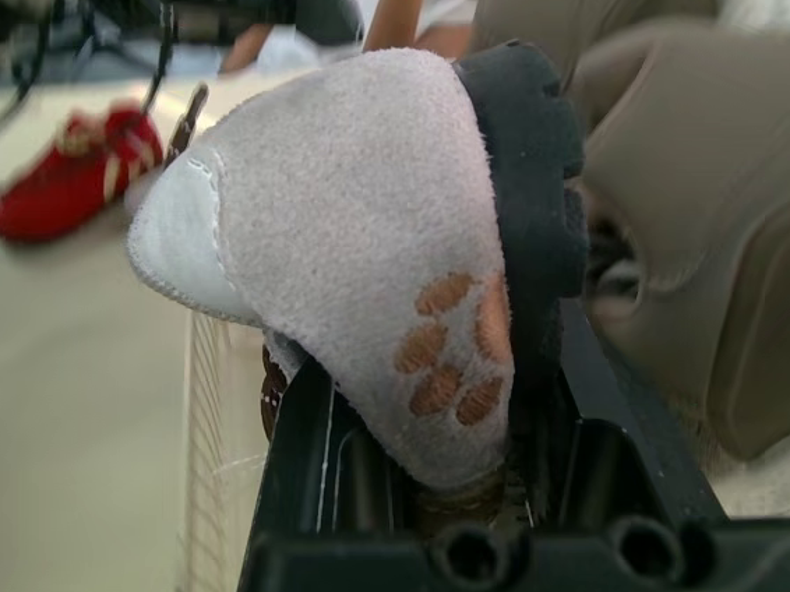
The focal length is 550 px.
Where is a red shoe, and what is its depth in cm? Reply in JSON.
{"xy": [95, 158], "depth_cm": 45.6}
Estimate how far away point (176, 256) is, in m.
0.063
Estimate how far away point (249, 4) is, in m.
0.245
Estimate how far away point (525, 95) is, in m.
0.061
